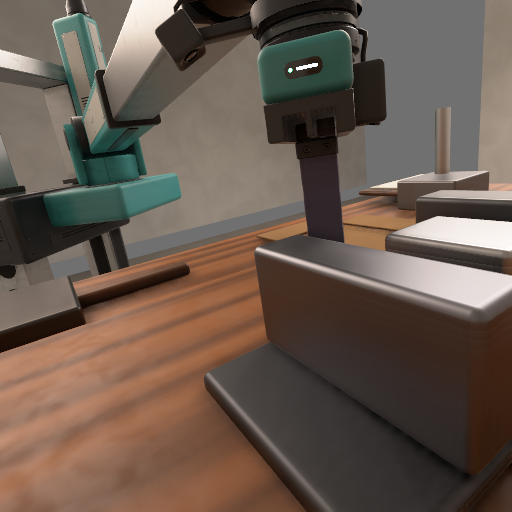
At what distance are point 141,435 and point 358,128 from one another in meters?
7.04

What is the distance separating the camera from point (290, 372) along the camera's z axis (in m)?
0.20

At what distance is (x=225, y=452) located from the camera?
0.17 meters

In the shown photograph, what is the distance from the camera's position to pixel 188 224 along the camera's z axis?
5017mm

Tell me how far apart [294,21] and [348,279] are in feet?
0.50

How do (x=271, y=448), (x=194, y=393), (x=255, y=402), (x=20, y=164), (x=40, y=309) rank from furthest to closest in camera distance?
(x=20, y=164) > (x=40, y=309) > (x=194, y=393) > (x=255, y=402) > (x=271, y=448)

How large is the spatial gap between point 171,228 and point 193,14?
4758 mm

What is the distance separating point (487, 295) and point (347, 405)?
90 mm

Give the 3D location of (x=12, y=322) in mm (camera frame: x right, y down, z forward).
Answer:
(-251, 69, 355)

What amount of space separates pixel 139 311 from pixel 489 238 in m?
0.30

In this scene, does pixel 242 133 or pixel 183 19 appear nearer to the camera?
pixel 183 19

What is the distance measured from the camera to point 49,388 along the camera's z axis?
242 mm

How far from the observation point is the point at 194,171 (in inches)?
193.93

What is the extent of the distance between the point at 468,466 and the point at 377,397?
0.04 metres

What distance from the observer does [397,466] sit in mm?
138

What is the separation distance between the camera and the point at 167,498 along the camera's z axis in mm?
150

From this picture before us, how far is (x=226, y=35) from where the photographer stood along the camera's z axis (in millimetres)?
224

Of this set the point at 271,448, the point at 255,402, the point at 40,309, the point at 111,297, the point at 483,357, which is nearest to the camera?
the point at 483,357

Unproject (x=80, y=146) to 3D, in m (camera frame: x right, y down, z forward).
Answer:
(-0.459, -0.286, 0.899)

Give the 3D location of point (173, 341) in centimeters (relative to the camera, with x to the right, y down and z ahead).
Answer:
(-6.7, 7.0, 28.1)

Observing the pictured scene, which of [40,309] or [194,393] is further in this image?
[40,309]

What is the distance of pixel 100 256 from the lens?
49.31 inches

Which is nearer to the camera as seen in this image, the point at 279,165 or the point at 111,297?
the point at 111,297
